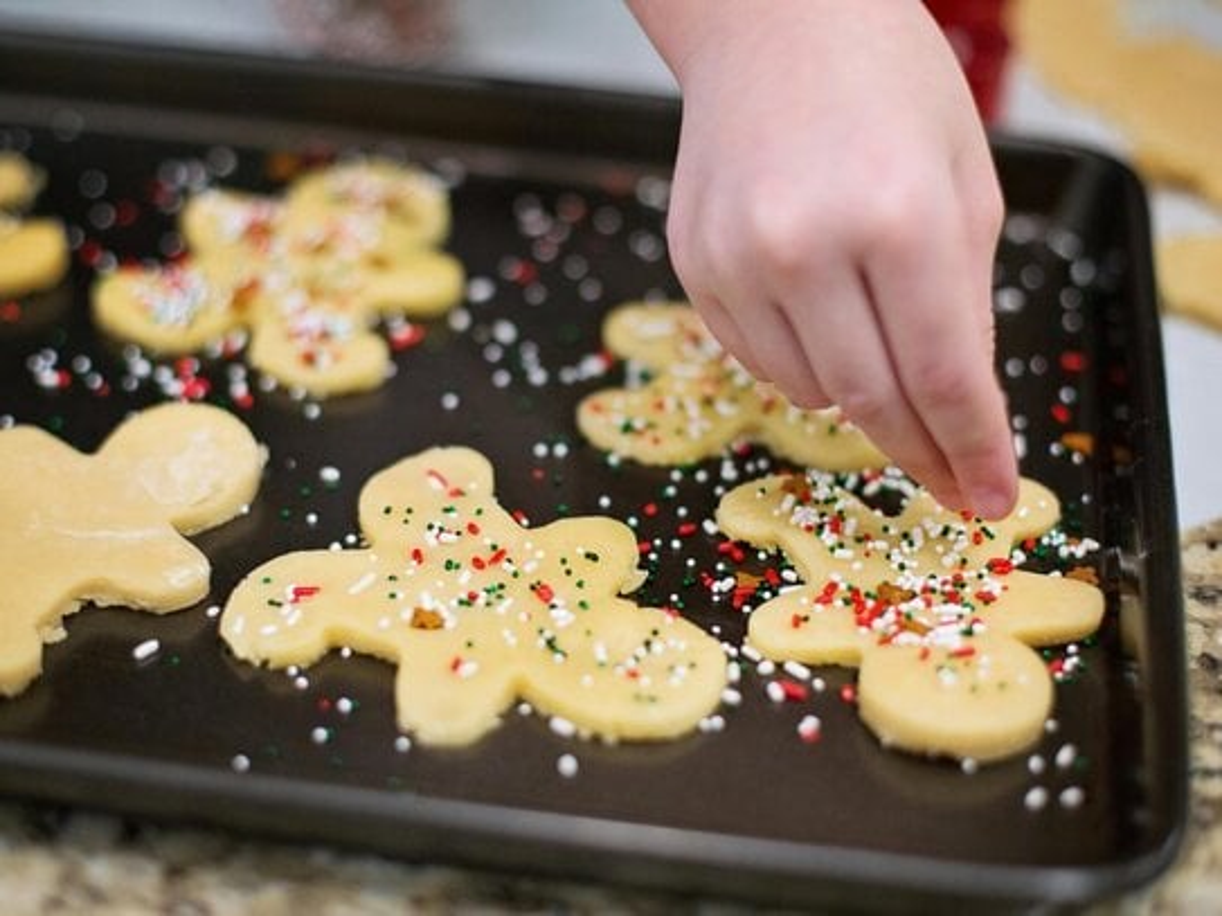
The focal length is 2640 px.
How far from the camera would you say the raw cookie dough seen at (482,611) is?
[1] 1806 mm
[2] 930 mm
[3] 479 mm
3
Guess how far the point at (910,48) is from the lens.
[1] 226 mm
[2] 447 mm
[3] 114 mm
2
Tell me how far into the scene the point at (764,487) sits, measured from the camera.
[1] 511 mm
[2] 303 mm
1
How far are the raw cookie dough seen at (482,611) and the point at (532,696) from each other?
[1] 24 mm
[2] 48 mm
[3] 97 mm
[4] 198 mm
1
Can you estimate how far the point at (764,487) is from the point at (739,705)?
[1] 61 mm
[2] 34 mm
1
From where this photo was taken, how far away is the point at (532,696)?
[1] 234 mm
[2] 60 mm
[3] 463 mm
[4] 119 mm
3
